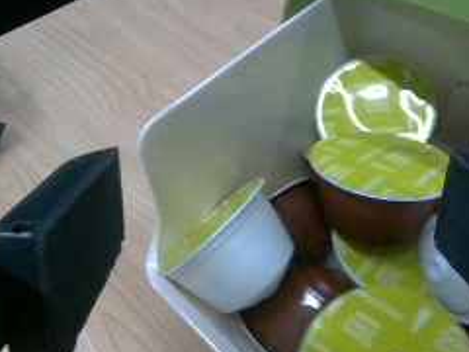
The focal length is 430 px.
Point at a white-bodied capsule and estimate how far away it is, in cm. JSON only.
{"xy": [235, 249], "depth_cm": 14.0}
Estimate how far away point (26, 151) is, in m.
0.30
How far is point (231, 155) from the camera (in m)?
0.18
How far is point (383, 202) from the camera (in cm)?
13.9
